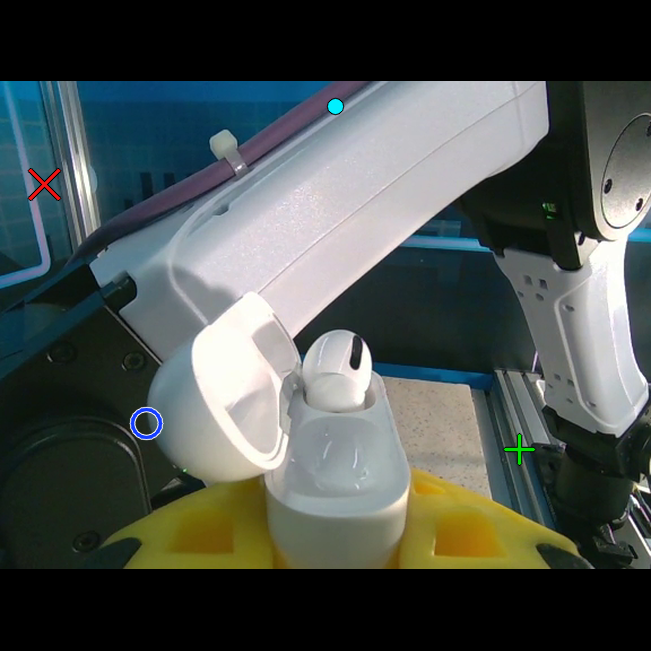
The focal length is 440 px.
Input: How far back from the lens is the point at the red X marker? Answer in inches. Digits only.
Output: 28.1
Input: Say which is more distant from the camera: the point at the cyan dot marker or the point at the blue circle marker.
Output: point at the cyan dot marker
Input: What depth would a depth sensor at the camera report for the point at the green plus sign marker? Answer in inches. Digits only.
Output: 20.9
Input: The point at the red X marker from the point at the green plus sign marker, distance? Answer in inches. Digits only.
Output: 31.9
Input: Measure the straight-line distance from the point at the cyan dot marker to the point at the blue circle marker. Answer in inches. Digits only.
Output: 4.9
